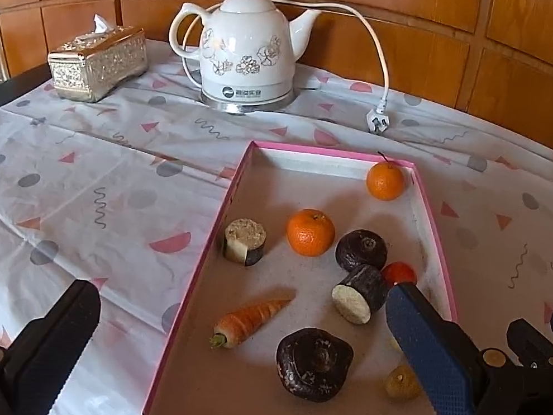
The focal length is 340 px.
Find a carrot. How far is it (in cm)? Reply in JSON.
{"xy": [234, 328], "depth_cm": 20.7}
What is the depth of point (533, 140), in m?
0.430
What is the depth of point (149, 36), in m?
0.732
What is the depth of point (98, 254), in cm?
28.3
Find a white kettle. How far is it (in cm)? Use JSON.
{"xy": [249, 50], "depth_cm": 45.3}
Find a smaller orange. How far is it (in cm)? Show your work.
Pixel: (308, 230)
Edges: (286, 232), (335, 232)
Size in pixels = 335 - 286 = 49 px
Actual size ≈ 3.9 cm
Distance from the camera = focal length × actual size / size in pixels = 340 × 3.9 / 49 = 27.1 cm
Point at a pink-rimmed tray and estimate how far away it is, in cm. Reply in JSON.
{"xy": [222, 396], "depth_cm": 18.6}
